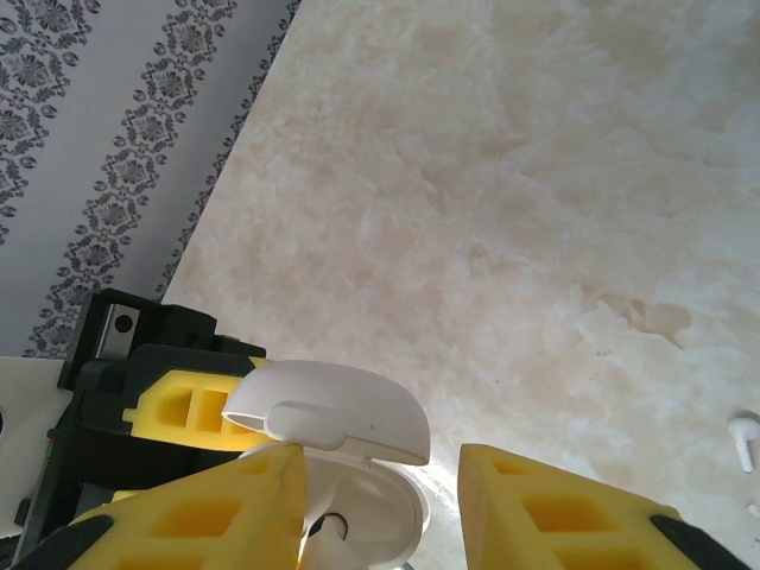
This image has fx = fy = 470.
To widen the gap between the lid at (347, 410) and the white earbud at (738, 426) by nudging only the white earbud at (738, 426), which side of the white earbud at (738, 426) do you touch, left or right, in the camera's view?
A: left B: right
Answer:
A
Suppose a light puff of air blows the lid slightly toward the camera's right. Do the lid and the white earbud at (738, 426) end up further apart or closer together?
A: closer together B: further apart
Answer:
A
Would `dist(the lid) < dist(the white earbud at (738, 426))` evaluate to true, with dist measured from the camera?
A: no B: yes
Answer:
B
